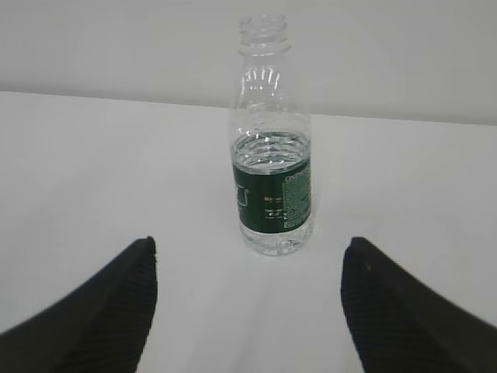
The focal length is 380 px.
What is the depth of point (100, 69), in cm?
59.0
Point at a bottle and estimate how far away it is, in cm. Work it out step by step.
Location: (271, 147)
Edges: (230, 137), (310, 132)
Size in pixels = √((310 − 230)² + (137 − 132)²) = 80 px
Actual size ≈ 5.7 cm
Distance = focal length × actual size / size in pixels = 380 × 5.7 / 80 = 27.1 cm
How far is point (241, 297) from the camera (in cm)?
27.3
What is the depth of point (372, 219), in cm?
33.3
